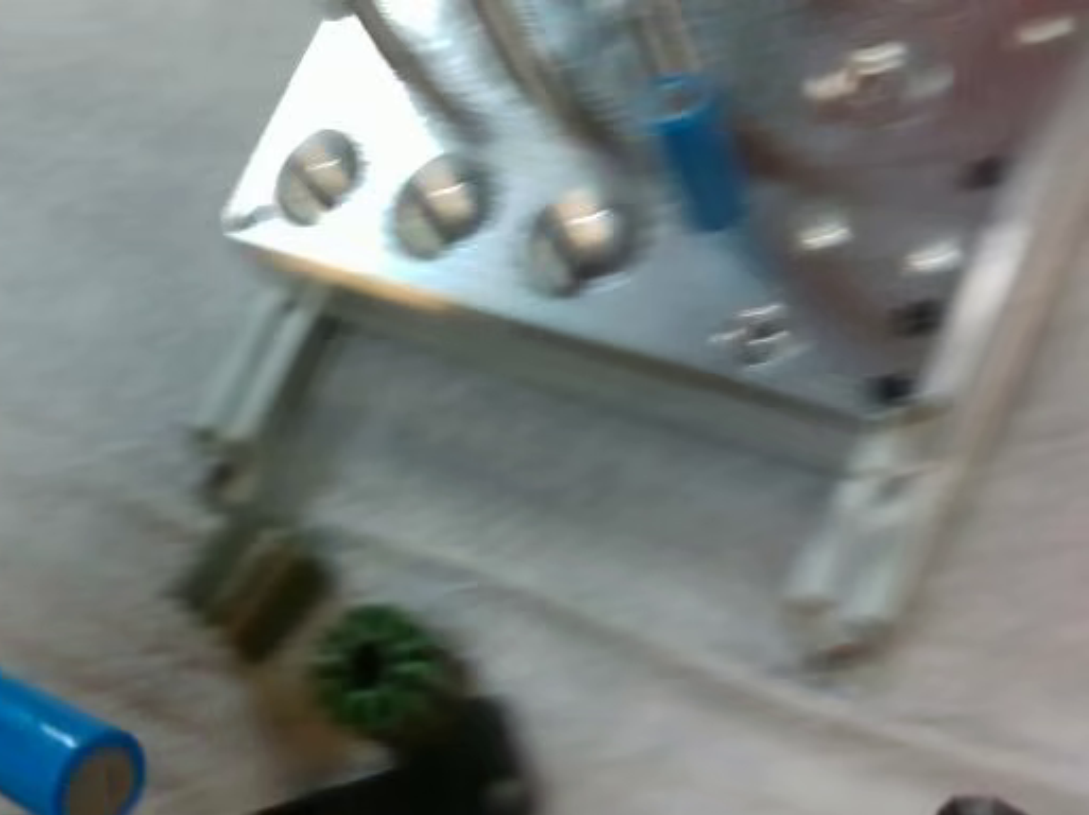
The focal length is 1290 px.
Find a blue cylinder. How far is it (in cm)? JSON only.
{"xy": [686, 111], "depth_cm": 33.2}
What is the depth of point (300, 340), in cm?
45.8
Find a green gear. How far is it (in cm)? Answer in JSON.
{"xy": [389, 684], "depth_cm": 37.6}
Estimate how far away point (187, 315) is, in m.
0.51
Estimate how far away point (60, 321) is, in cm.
53.4
